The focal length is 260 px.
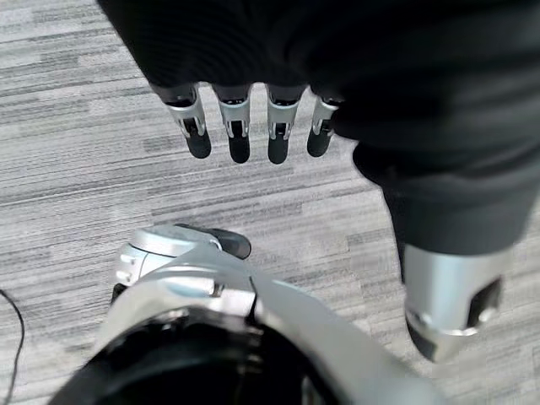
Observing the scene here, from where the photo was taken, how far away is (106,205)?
584 millimetres

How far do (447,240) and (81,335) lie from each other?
738 mm

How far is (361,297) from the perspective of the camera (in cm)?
61.4

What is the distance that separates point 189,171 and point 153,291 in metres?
0.45

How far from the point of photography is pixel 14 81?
22.36 inches

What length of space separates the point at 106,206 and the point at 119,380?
54.6 cm

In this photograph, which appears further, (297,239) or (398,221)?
(297,239)

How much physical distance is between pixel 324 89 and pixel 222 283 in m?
0.16

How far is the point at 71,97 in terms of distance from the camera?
57.8cm

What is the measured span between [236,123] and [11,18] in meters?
0.78

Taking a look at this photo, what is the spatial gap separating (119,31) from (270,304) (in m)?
0.15

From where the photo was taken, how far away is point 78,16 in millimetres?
578

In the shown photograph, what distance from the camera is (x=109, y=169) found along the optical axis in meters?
0.58

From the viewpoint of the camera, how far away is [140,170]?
1.932 ft

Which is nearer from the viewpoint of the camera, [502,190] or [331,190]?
[502,190]

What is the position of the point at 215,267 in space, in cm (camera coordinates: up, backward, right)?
(-4.3, -22.7, -5.2)

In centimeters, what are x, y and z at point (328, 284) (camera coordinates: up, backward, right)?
(-15.5, -60.6, 12.1)

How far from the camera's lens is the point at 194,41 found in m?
0.06

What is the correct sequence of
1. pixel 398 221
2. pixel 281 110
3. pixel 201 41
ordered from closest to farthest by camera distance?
pixel 201 41 → pixel 398 221 → pixel 281 110

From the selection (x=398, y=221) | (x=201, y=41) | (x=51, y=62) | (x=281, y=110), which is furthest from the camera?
(x=51, y=62)

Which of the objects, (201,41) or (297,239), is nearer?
(201,41)

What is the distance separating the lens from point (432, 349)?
0.12 meters

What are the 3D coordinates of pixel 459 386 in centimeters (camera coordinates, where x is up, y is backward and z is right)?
(-41.0, -63.8, 44.4)
